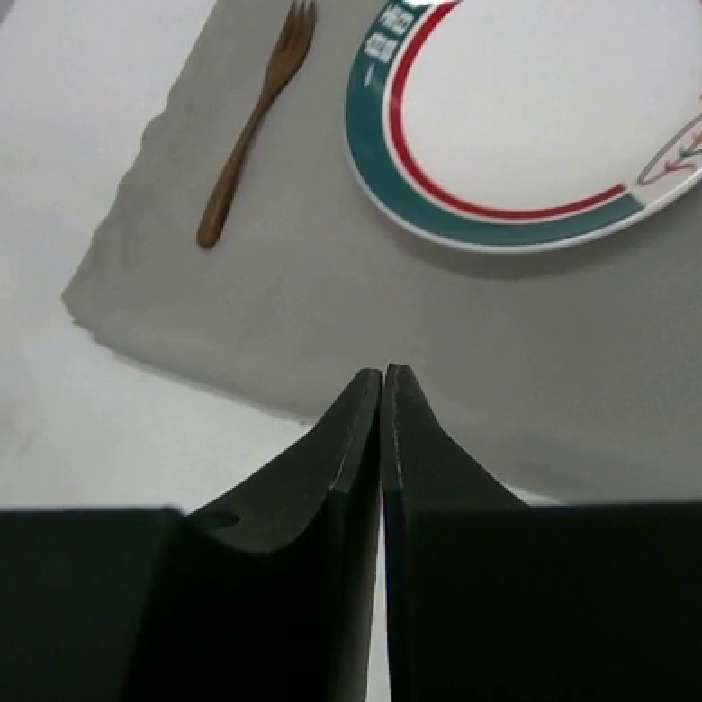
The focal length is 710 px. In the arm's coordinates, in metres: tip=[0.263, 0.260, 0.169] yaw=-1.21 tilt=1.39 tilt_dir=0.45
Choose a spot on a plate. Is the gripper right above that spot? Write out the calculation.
Plate: pixel (569, 65)
Where the gripper would land: (562, 513)
Error right in the image ≈ 0.030 m
Error up in the image ≈ 0.198 m
Image right, in the arm's axes = (cos(yaw), sin(yaw)) = (cos(-1.21), sin(-1.21)) = (0.353, -0.936)
Image up, in the arm's axes = (-sin(yaw), cos(yaw)) = (0.936, 0.353)
Move = error right × image right + error up × image up = 0.030 × (0.353, -0.936) + 0.198 × (0.936, 0.353) = (0.196, 0.042) m
Target = tip + move = (0.263, 0.260) + (0.196, 0.042) = (0.459, 0.302) m
Distance to move = √(0.196² + 0.042²) = 0.200 m
Lined up (within 0.02 m)? 0.200 ≥ 0.02, so no
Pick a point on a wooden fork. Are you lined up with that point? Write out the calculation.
Wooden fork: pixel (292, 44)
Where the gripper would land: (562, 513)
Error right in the image ≈ -0.126 m
Error up in the image ≈ 0.277 m
Image right, in the arm's axes = (cos(yaw), sin(yaw)) = (cos(-1.21), sin(-1.21)) = (0.353, -0.936)
Image up, in the arm's axes = (-sin(yaw), cos(yaw)) = (0.936, 0.353)
Move = error right × image right + error up × image up = -0.126 × (0.353, -0.936) + 0.277 × (0.936, 0.353) = (0.215, 0.216) m
Target = tip + move = (0.263, 0.260) + (0.215, 0.216) = (0.478, 0.476) m
Distance to move = √(0.215² + 0.216²) = 0.305 m
Lined up (within 0.02 m)? 0.305 ≥ 0.02, so no
